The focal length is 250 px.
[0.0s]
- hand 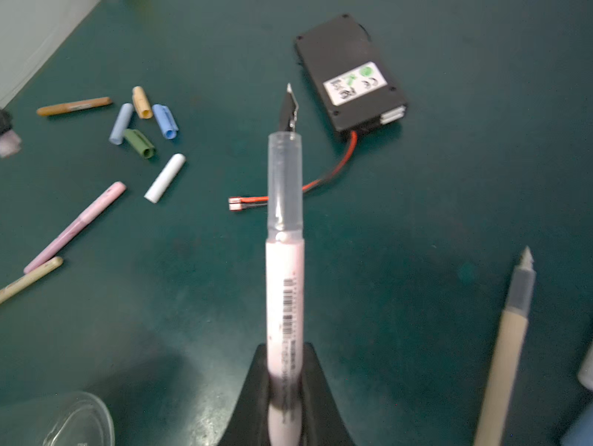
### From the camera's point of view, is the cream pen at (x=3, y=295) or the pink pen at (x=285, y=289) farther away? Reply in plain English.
In this photo, of the pink pen at (x=285, y=289) and the cream pen at (x=3, y=295), the more distant one is the cream pen.

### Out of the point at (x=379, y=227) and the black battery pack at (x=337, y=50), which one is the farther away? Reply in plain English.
Of the point at (x=379, y=227) and the black battery pack at (x=337, y=50), the more remote from the camera is the black battery pack at (x=337, y=50).

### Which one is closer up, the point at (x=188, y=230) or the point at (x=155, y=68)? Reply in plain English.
In the comparison between the point at (x=188, y=230) and the point at (x=155, y=68), the closer to the camera is the point at (x=188, y=230).

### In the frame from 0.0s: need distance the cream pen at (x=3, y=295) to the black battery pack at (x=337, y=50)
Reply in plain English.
The segment joining the cream pen at (x=3, y=295) and the black battery pack at (x=337, y=50) has a length of 43.5 cm.

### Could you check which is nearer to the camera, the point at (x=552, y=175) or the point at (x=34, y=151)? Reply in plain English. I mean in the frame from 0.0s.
Of the two, the point at (x=552, y=175) and the point at (x=34, y=151), the one nearest the camera is the point at (x=552, y=175).

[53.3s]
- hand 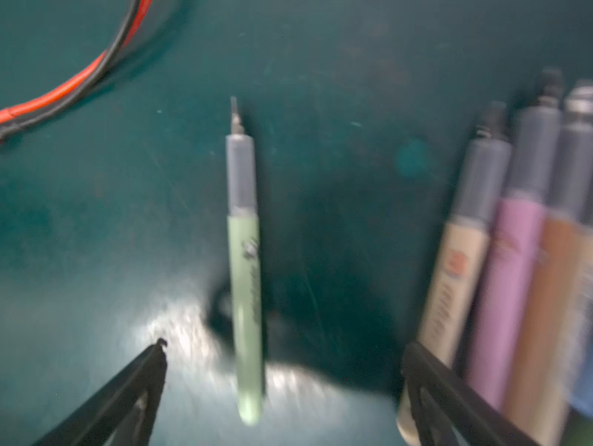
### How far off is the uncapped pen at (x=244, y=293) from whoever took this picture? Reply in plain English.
The camera sees the uncapped pen at (x=244, y=293) at a depth of 10.6 cm.

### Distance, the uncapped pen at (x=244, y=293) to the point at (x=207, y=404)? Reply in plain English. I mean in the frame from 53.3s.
In the real scene, the uncapped pen at (x=244, y=293) and the point at (x=207, y=404) are separated by 5.6 cm, point to point.

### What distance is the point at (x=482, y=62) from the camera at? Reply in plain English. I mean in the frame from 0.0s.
Along the camera's viewing axis, the point at (x=482, y=62) is 24.9 cm out.

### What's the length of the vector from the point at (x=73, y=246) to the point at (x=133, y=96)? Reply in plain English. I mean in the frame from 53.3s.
The actual distance between the point at (x=73, y=246) and the point at (x=133, y=96) is close to 7.4 cm.

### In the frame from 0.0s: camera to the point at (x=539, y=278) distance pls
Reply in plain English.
The camera sees the point at (x=539, y=278) at a depth of 17.8 cm.

